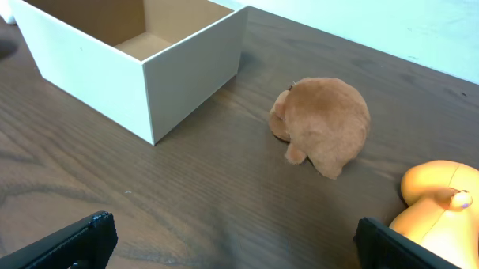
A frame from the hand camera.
**If I nudge the brown plush toy at <320, 119> away from the yellow toy at <443, 185>, which way does it travel in the photo, right or left?
Options: right | left**
left

**Coming at the yellow toy at <443, 185> from the side nearest the gripper: is that from the left or right in the image?
Options: right | left**
left

**Plotting raw top-origin pixel (x, y) centers on a standard y-up chart, which point sits nearer the chart's top, the brown plush toy at <320, 119> or the yellow toy at <443, 185>?
Options: the brown plush toy | the yellow toy**
the yellow toy

